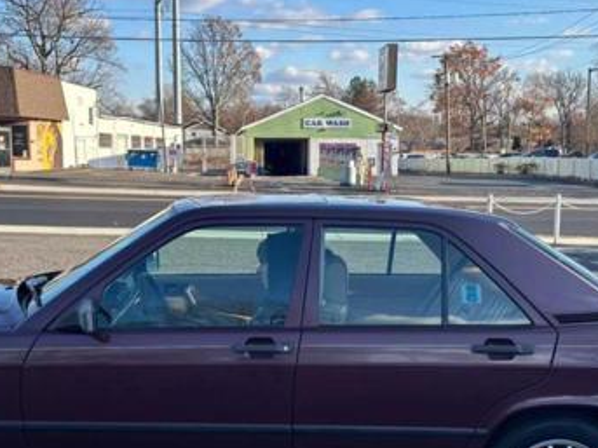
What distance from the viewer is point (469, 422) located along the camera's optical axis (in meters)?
3.17

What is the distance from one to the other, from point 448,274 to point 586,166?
162ft

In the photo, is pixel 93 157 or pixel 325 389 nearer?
pixel 325 389

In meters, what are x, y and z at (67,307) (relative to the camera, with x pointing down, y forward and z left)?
(0.36, 3.15, 0.99)

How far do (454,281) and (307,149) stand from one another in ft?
159

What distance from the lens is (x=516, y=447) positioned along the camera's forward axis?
3218 mm

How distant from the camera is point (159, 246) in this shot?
3311 mm

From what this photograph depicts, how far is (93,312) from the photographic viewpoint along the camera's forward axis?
3107mm

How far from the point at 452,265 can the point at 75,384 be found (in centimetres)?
169

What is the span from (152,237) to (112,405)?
74 cm

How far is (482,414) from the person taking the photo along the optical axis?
3165 millimetres

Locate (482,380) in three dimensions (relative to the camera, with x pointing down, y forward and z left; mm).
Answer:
(649, 3145, -753)

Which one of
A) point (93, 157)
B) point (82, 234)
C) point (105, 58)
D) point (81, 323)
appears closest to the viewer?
point (81, 323)

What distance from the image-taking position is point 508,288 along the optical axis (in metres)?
3.27

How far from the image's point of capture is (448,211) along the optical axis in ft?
11.5

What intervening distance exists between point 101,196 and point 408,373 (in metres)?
26.9

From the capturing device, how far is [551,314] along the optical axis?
3245 mm

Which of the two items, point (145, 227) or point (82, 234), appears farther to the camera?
point (82, 234)

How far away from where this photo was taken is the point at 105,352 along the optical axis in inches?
122

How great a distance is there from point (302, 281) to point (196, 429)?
77 centimetres

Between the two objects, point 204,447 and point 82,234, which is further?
point 82,234

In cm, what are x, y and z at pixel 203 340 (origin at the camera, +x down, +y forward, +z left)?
(49, 314, 40)

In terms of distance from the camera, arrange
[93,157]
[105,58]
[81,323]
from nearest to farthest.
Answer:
[81,323] < [93,157] < [105,58]
